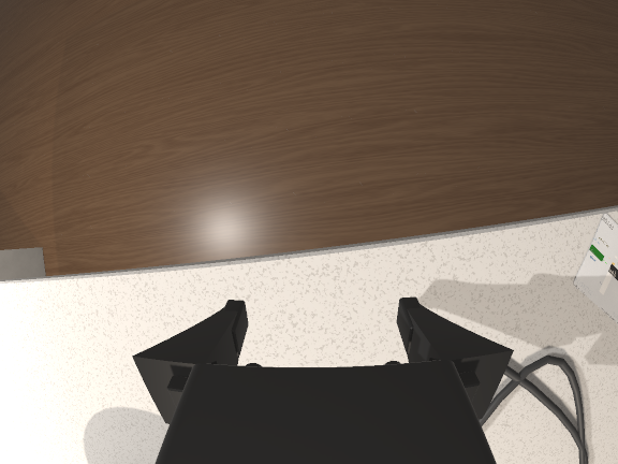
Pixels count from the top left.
the card near [617, 276] depth estimate ... 0.149 m
depth reading for point [74, 331] ... 0.199 m
sensor-to-point [10, 241] distance ... 1.128 m
camera proximity point [141, 338] vs point [227, 133] ... point [141, 338]
depth reading for point [155, 258] ... 1.010 m
measured depth of point [35, 288] ... 0.205 m
the card near [617, 276] / point [141, 338] distance ... 0.325 m
